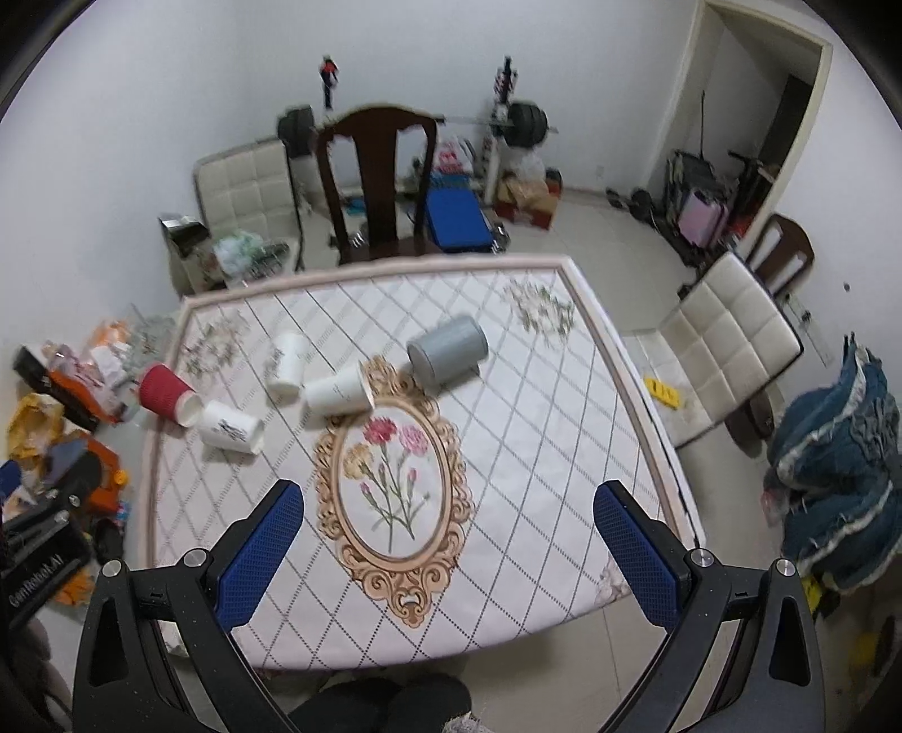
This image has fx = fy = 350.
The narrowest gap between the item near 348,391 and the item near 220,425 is 3.0 inches.
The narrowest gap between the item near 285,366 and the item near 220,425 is 2.1 inches.
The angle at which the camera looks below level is 55 degrees.
